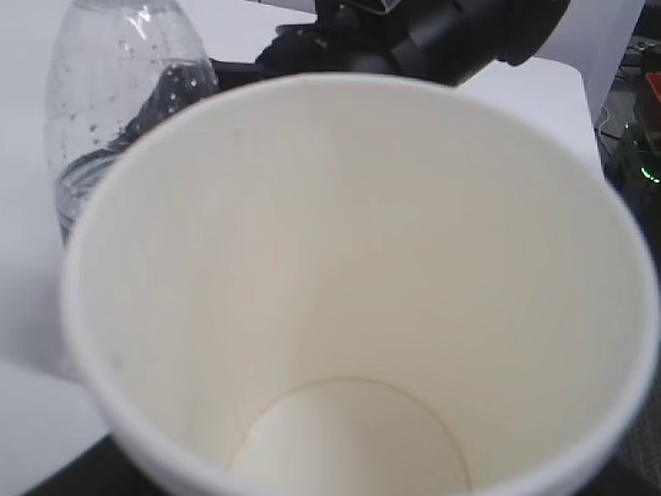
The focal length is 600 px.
The point at <102, 23> and the point at <655, 12>: which one is nearer to the camera?
Going with the point at <102, 23>.
Estimate how far from the lens the point at <659, 104> is. Use centimeters.
173.7 cm or so.
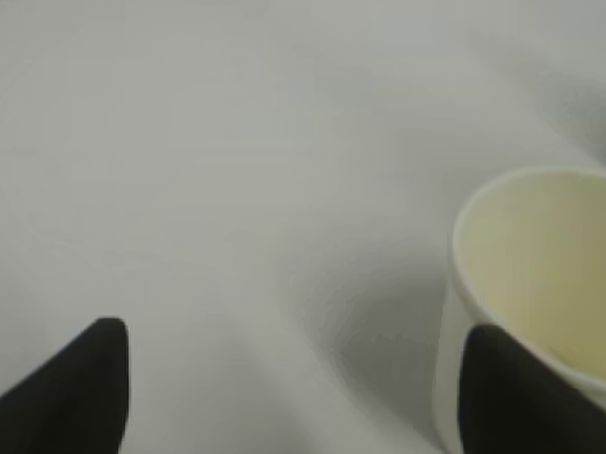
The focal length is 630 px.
The point at <28, 299> and the point at <104, 80>: which one is nearer to the camera?
Going with the point at <28, 299>.
Estimate how far from the lens the point at <602, 35> is. Use centimeters.
39.9 cm or so.
